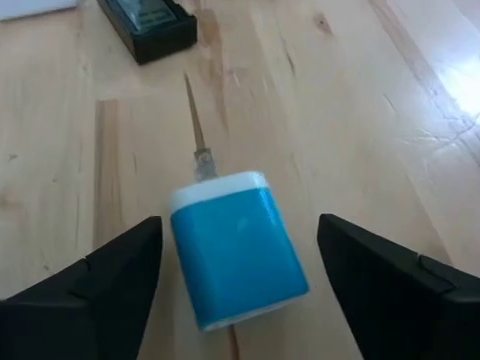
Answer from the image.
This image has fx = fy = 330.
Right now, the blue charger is 23 millimeters from the gripper tips.
